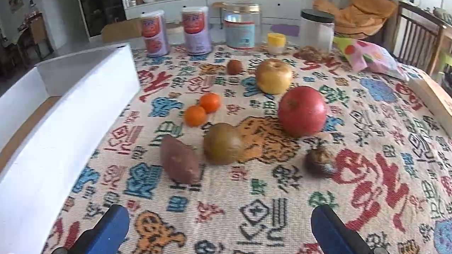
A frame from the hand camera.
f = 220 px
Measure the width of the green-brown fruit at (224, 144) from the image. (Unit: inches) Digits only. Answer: 1.8
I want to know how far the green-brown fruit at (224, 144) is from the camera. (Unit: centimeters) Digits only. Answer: 23.7
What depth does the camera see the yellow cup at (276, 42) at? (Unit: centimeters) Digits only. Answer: 47.0
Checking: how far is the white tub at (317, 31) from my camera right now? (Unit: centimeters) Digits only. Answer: 42.0
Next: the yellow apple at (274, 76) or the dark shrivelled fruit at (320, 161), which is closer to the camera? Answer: dark shrivelled fruit
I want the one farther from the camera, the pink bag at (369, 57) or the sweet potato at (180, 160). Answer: pink bag
